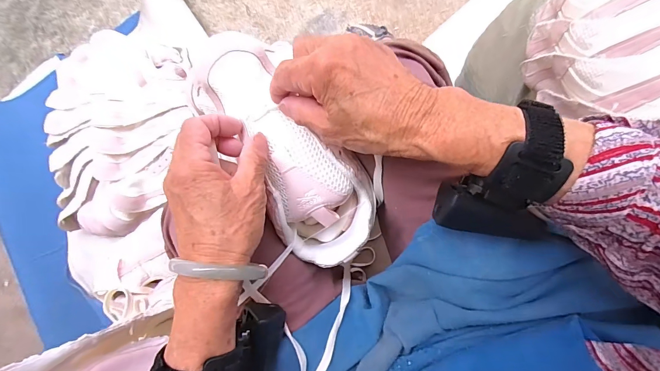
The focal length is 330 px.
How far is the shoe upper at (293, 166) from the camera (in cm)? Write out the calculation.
Edges: (212, 35), (358, 251)
Actual size ≈ 23.3 cm
Size in pixels = sqrt((358 - 212)^2 + (251 - 35)^2) = 261 px
Depth = focal length * actual size / size in pixels = 330 * 23.3 / 261 = 29.5 cm
